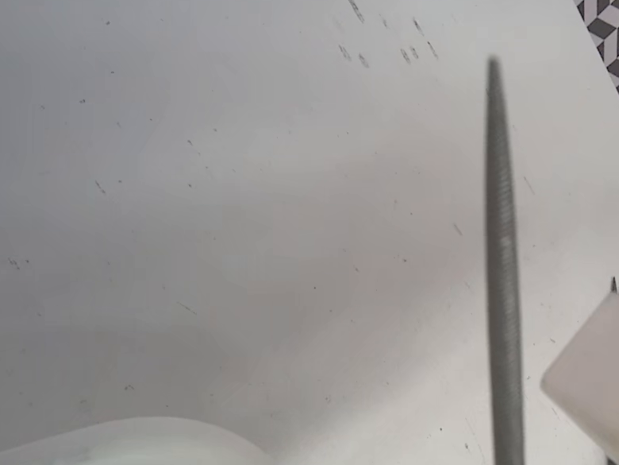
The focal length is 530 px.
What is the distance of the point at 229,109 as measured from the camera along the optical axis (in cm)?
35.1

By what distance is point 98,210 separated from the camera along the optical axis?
0.973 feet

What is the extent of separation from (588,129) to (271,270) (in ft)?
1.33

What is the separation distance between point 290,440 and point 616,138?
0.50 metres

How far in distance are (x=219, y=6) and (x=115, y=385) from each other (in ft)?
0.74

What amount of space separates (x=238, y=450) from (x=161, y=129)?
0.16 metres

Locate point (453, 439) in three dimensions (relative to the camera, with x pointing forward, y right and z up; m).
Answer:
(0.313, 0.088, -0.121)

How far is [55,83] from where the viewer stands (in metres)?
0.32

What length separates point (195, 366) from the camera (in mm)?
279

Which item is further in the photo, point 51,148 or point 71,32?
point 71,32

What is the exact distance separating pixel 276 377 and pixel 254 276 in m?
0.05

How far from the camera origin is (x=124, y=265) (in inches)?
11.36

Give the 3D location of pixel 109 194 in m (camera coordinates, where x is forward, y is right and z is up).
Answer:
(0.302, -0.089, 0.014)

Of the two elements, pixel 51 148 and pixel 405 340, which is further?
pixel 405 340

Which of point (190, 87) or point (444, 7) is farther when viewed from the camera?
point (444, 7)

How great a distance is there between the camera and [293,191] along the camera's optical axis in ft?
1.13

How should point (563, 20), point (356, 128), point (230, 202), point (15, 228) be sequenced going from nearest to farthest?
1. point (15, 228)
2. point (230, 202)
3. point (356, 128)
4. point (563, 20)

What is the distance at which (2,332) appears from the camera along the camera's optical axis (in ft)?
0.85

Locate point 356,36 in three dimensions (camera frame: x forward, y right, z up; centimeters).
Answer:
(42.5, 4.0, 13.3)

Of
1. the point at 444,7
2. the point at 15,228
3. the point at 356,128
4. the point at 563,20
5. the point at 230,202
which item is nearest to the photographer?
the point at 15,228

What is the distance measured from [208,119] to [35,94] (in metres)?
0.07

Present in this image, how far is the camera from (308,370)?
29.8 cm

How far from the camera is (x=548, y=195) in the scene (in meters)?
0.46
